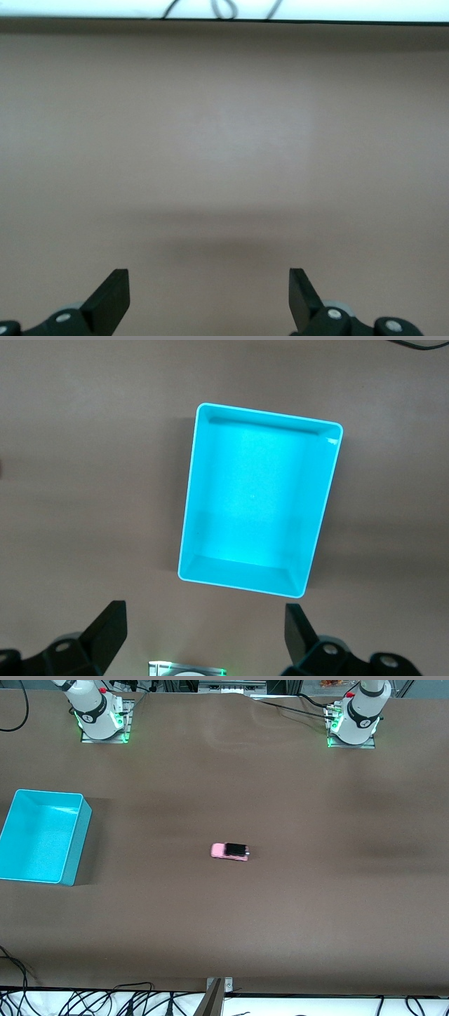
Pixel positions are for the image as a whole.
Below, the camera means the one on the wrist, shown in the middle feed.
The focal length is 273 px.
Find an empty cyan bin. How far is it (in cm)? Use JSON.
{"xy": [191, 501], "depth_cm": 50.2}
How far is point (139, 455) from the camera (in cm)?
56.2
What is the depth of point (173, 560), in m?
0.615
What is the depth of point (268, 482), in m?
0.563
